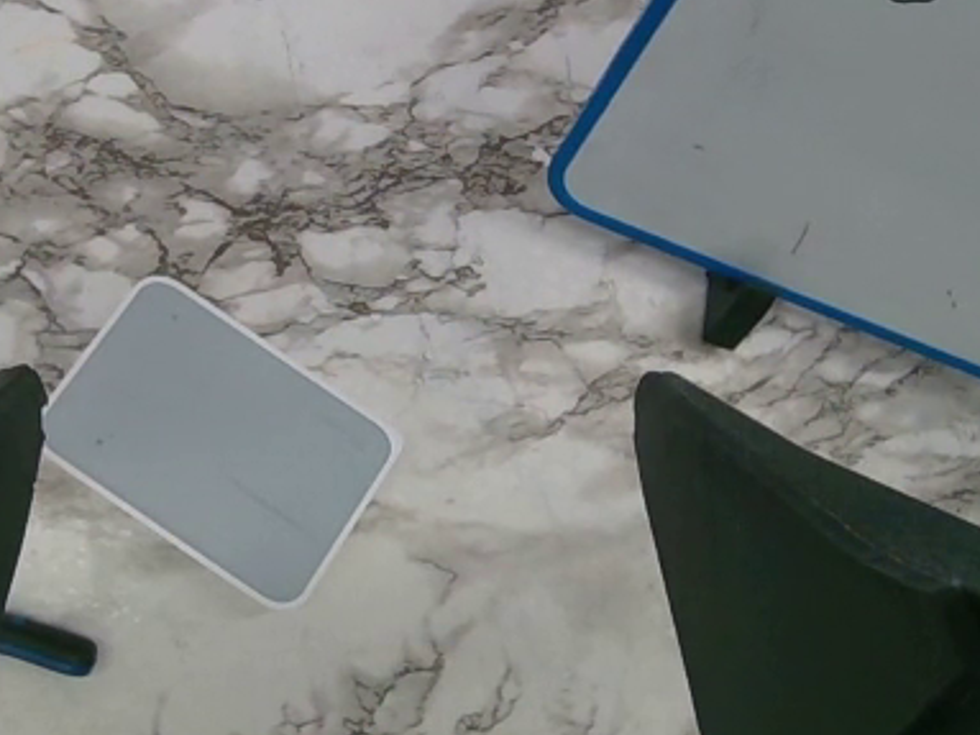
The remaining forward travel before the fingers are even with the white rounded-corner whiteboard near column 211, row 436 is 8.4 centimetres.
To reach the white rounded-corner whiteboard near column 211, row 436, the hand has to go left.
